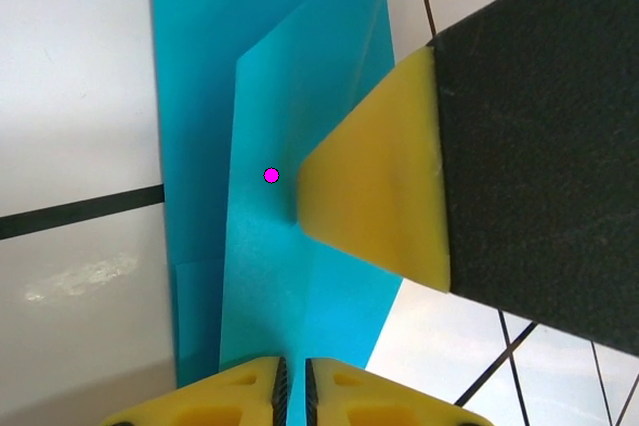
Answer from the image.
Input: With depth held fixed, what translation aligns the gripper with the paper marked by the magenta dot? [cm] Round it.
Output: 1 to the left, then 4 up
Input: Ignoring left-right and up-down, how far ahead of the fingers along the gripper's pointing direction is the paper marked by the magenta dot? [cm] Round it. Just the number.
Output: 3
